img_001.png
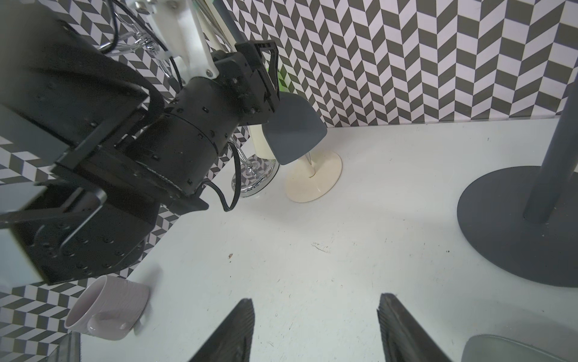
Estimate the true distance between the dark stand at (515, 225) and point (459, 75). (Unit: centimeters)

about 22.4 cm

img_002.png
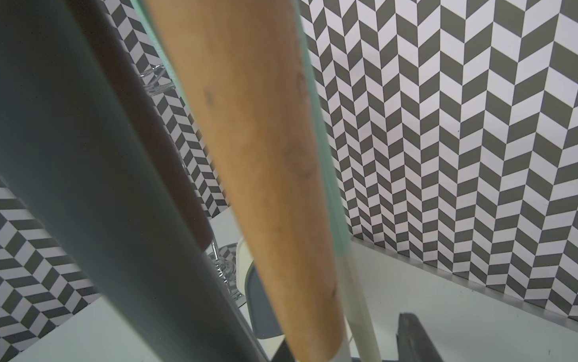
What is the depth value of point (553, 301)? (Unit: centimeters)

about 30.2 cm

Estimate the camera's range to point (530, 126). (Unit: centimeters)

about 23.4 cm

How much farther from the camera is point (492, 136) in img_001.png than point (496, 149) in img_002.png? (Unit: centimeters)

4.1 cm

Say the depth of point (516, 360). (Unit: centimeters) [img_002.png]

about 28.2 cm

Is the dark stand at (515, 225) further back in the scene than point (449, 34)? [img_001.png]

no

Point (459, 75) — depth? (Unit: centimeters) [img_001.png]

about 31.7 cm

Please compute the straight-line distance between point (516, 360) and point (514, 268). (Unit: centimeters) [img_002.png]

about 10.2 cm

